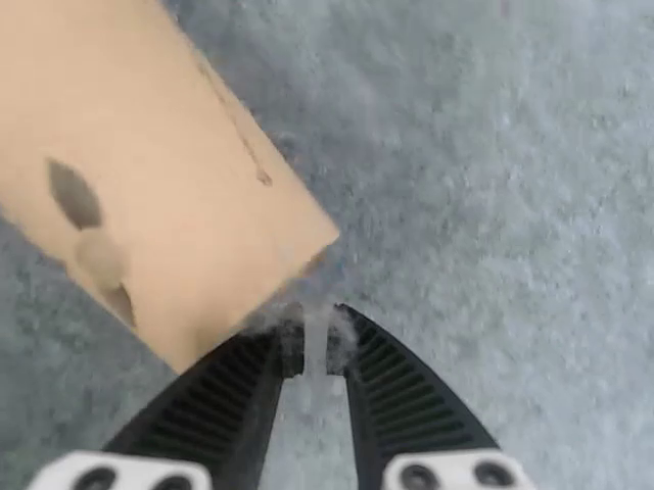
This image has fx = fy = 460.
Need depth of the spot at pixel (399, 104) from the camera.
20.1 centimeters.
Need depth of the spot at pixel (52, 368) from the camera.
16.7 centimeters.
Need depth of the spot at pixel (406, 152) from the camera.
20.6 centimeters.
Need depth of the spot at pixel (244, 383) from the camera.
10.1 centimeters.
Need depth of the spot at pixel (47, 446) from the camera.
17.2 centimeters.
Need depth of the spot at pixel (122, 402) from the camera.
17.8 centimeters.
